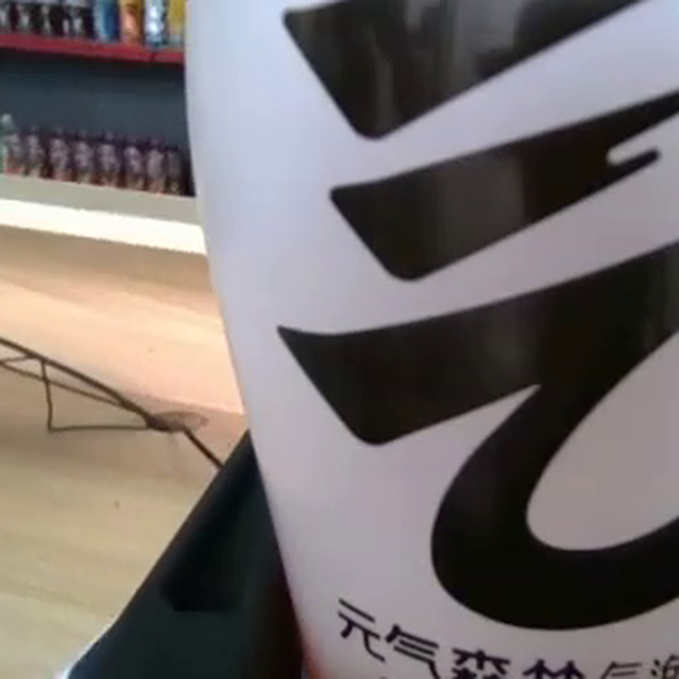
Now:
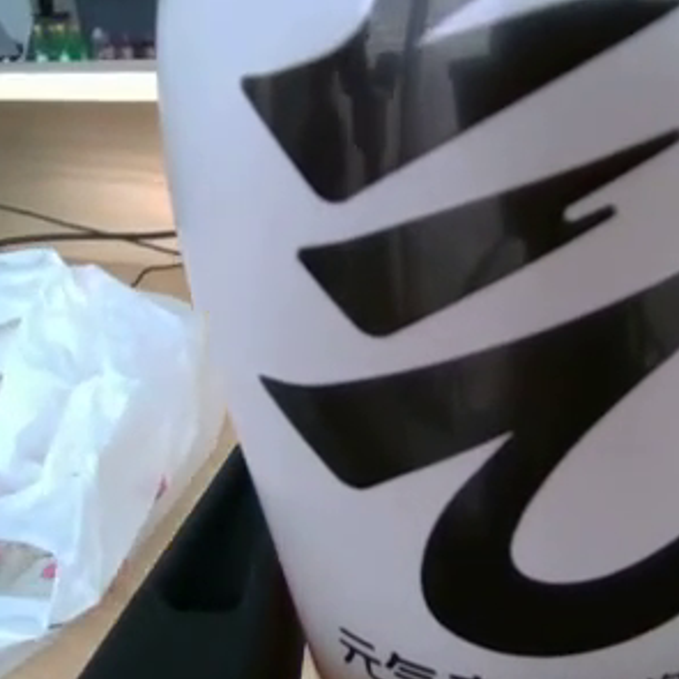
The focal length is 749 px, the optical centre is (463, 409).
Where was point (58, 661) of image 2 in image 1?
out of view
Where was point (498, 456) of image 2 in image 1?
moved
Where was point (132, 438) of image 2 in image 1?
out of view
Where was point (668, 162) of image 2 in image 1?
moved
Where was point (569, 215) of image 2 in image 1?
moved
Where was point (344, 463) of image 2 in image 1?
on the gripper
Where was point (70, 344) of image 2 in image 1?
out of view
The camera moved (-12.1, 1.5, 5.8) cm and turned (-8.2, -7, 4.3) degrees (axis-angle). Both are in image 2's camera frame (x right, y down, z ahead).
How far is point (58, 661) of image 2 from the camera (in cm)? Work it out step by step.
Match in image 1: out of view, so can't triangulate
Depth by eye ≈ 28.3 cm
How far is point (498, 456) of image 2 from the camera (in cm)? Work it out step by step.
Match in image 1: it moved, so can't triangulate
Depth by eye ≈ 6.0 cm
